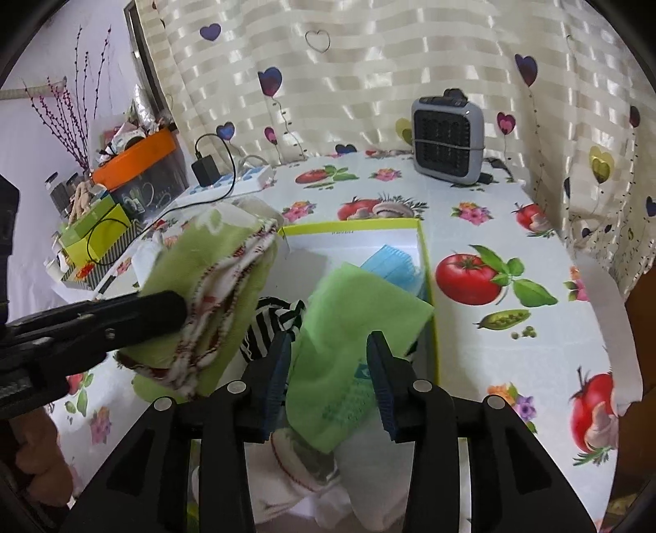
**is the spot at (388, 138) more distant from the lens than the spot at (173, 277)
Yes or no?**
yes

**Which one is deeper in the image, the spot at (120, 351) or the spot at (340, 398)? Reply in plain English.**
The spot at (340, 398), by depth.

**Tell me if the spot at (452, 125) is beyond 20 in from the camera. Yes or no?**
no

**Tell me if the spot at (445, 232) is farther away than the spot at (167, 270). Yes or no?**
yes

